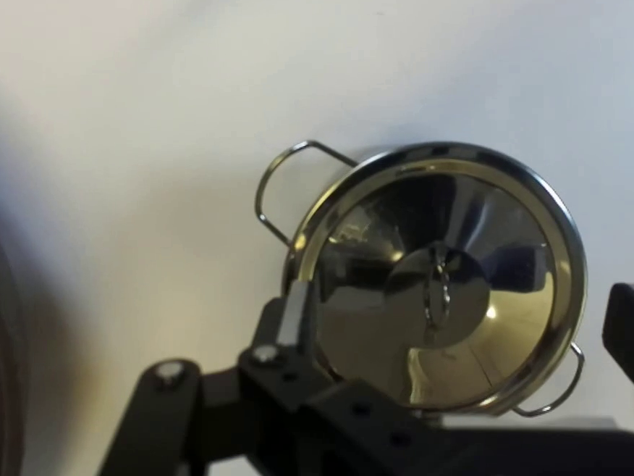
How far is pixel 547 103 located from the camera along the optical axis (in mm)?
218

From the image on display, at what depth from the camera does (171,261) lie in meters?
0.239

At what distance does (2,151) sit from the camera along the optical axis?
9.06 inches

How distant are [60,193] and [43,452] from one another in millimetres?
126

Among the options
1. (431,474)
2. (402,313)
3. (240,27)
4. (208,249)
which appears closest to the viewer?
(431,474)

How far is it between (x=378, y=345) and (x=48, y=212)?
0.503 feet

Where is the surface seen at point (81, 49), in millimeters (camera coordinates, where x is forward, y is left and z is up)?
(220, 93, 75)

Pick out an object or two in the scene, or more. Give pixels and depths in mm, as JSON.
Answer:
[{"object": "thin loop handle", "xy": [437, 292], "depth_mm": 174}]

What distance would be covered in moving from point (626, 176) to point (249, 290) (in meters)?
0.174

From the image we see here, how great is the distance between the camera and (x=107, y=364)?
9.89 inches

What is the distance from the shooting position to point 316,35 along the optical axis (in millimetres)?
215

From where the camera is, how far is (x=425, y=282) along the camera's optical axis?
0.571ft

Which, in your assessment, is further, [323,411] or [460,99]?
[460,99]

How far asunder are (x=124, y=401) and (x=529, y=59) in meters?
0.236

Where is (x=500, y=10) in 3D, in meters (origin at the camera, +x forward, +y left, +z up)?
(0.211, -0.074, 0.092)

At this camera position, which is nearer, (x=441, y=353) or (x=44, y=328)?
(x=441, y=353)

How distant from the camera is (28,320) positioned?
24.7 cm

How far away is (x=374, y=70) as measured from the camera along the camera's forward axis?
21.7 centimetres
